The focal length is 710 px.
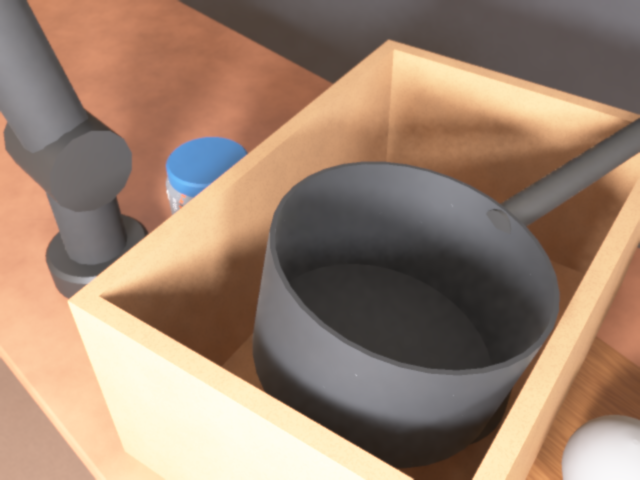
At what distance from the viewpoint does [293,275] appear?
19.57 inches

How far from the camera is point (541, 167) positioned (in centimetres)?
61.9

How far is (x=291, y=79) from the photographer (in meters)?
0.924

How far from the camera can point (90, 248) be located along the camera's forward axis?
61.8 cm

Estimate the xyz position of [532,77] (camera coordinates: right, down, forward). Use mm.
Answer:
(271, -207, 905)

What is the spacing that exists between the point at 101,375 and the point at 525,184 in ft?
1.302

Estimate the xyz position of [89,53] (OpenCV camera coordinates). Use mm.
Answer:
(-318, -258, 980)

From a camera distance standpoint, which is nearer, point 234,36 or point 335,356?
point 335,356

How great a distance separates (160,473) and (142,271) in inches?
6.52

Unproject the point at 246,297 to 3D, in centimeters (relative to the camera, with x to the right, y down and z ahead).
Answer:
(-6.0, 4.7, 57.9)

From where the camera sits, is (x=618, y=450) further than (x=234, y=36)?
No

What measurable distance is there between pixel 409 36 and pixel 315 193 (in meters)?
0.646

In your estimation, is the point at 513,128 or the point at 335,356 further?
the point at 513,128

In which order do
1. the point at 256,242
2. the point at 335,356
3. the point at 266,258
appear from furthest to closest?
the point at 256,242
the point at 266,258
the point at 335,356

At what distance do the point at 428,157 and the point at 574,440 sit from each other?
305 mm

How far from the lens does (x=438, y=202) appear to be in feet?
1.576

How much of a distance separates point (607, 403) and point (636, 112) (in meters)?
0.406

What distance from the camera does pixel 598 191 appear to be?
0.601m

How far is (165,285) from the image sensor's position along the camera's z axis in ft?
1.560

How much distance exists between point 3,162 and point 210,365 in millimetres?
535

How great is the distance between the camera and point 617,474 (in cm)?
44.6

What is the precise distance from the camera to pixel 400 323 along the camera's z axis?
1.606 feet

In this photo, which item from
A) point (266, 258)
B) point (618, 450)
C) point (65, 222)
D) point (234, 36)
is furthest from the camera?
point (234, 36)
